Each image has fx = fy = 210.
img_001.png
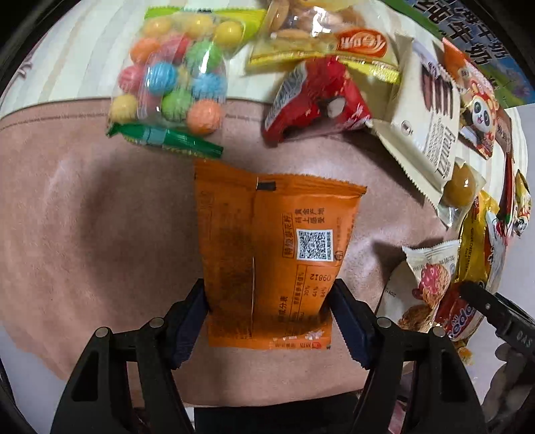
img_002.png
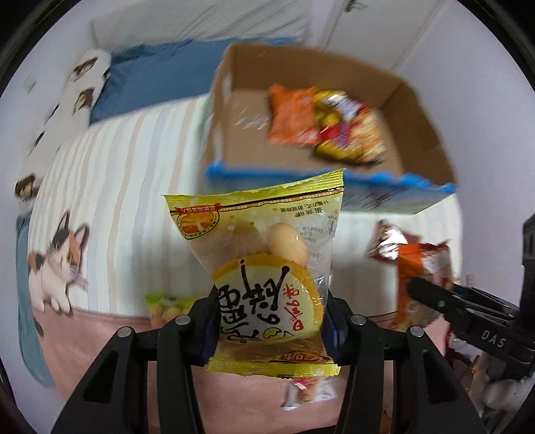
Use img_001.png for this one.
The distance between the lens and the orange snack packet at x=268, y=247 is 0.083 m.
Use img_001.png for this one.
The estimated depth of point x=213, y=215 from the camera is 0.080 m.
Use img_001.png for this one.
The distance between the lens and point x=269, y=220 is 0.080 m.
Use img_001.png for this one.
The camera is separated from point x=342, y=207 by 0.076 m.
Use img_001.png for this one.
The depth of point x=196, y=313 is 0.082 m.
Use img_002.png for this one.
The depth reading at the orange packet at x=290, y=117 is 0.304 m.
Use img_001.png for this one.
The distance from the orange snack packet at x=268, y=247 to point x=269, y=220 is 0.011 m.
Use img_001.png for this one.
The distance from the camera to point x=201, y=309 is 0.088 m.
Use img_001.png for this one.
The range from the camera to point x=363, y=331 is 0.065 m.
